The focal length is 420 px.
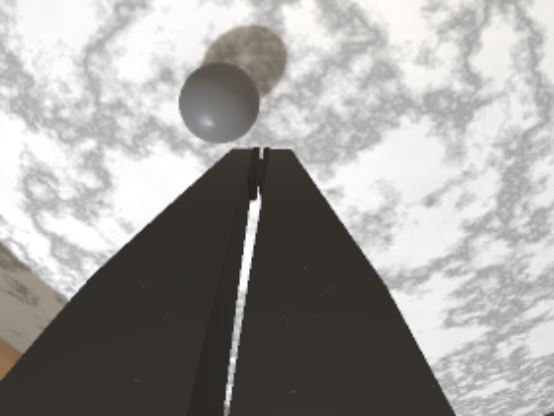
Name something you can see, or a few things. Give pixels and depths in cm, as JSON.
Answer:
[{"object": "ball", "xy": [219, 103], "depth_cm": 19.3}]

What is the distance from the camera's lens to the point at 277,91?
9.12 inches

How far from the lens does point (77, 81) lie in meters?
0.23

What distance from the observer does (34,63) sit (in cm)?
22.1

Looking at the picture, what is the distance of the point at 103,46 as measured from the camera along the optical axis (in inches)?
8.41

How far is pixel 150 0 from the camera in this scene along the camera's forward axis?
196 mm

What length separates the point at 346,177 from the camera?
10.80 inches

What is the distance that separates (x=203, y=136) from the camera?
20.7 centimetres
